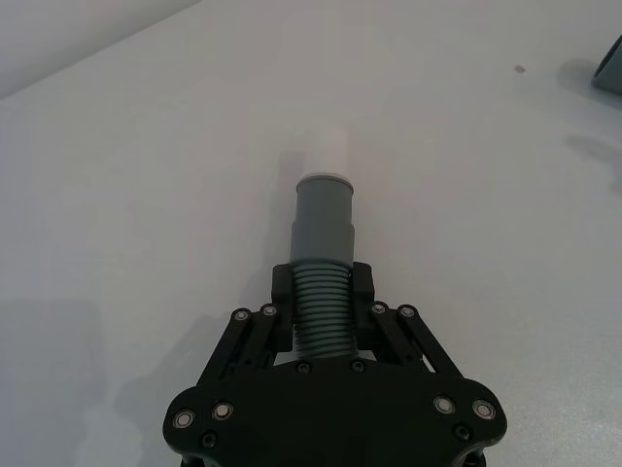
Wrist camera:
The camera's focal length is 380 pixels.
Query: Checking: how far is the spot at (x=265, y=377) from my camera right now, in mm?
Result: 110
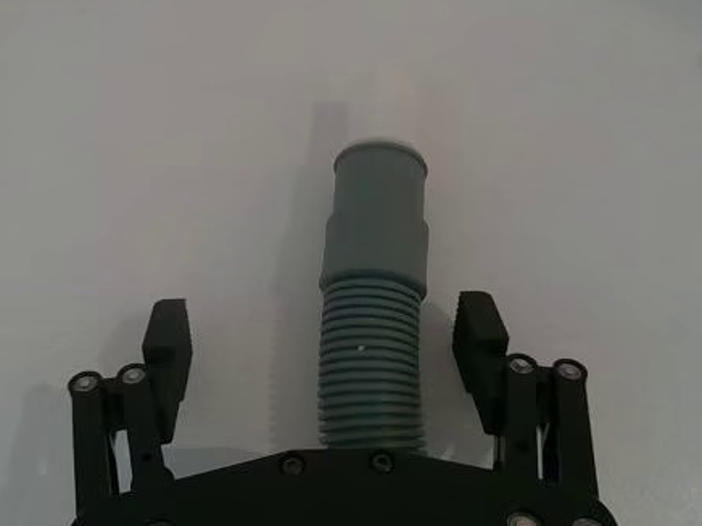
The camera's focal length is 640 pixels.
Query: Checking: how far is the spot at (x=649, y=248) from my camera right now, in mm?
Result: 193
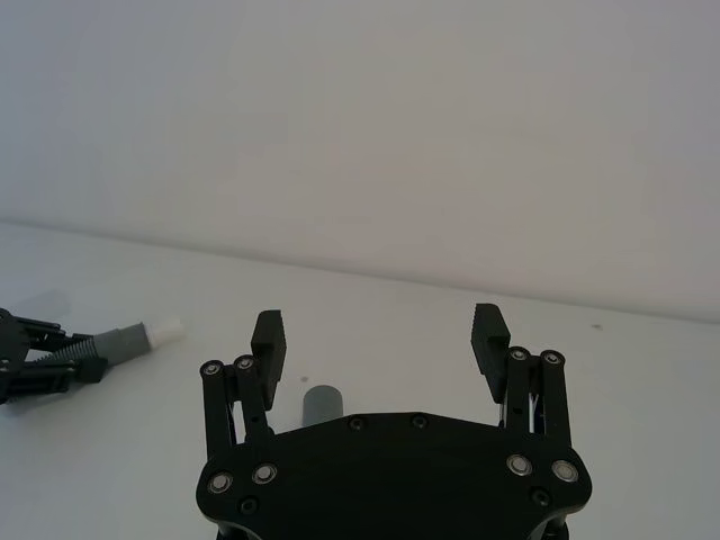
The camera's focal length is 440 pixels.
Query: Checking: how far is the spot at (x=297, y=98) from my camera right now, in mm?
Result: 458
